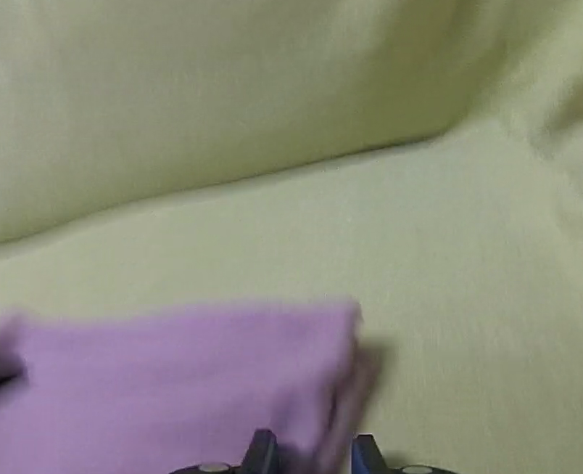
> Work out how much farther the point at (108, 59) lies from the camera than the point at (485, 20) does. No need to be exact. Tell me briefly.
Around 62 mm, I think.
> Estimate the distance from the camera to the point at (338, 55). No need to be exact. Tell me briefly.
Close to 417 mm.
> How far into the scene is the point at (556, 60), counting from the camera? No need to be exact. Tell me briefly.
I'd say 374 mm.
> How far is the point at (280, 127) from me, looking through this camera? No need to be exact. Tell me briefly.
About 458 mm.
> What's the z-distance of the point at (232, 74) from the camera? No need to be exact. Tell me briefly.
I'd say 441 mm.
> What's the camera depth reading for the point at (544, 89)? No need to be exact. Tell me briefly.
Estimated at 385 mm.
